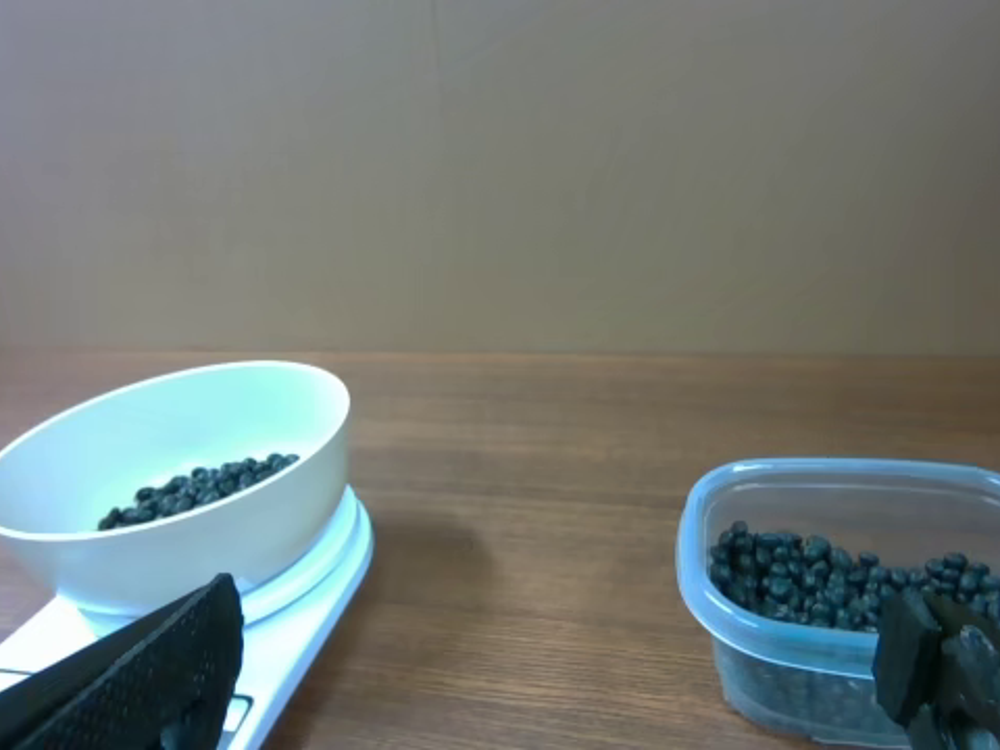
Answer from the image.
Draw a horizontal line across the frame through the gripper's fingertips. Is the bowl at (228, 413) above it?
Yes.

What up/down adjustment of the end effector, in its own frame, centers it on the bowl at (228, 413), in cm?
Move 12.2 cm down.

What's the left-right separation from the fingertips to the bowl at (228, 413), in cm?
That's 21.1 cm left.

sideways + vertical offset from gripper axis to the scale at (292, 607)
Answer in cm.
It's 13.7 cm left and 17.0 cm down.

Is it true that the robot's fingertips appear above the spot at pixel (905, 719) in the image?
Yes.

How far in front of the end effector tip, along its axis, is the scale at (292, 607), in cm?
Roughly 18.0 cm ahead of the tips.

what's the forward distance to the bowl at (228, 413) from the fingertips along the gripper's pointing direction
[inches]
Something like 11.4 in.

